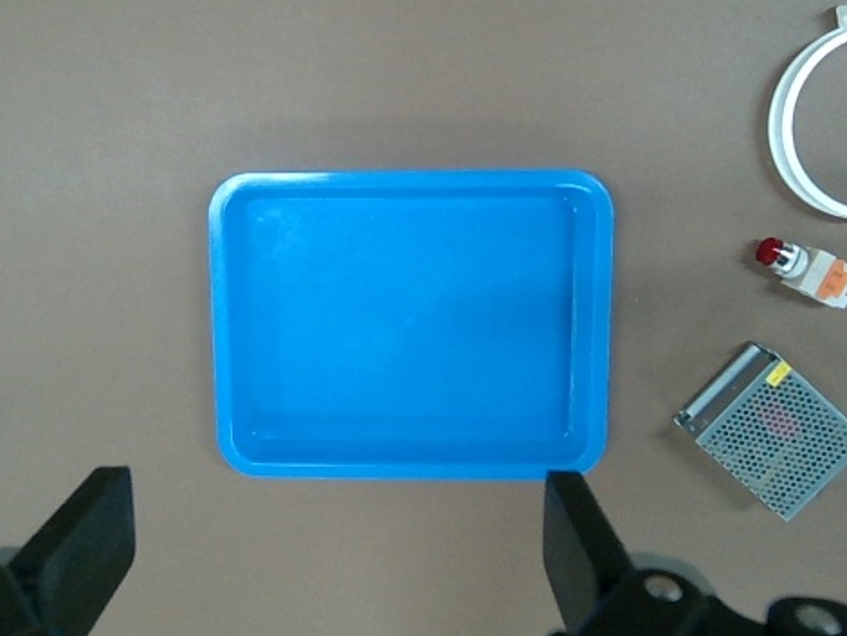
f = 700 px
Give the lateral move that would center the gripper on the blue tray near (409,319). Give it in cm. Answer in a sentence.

To be in line with the blue tray near (409,319), the fingertips should slide 3.4 centimeters to the right.

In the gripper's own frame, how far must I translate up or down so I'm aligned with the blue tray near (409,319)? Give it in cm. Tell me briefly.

You'd move 4.1 centimeters down.

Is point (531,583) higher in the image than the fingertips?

No.

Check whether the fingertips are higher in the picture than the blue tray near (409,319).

No.

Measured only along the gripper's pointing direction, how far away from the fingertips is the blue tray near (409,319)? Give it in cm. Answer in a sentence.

The axial distance from the jaws to the blue tray near (409,319) is 44.4 centimeters.

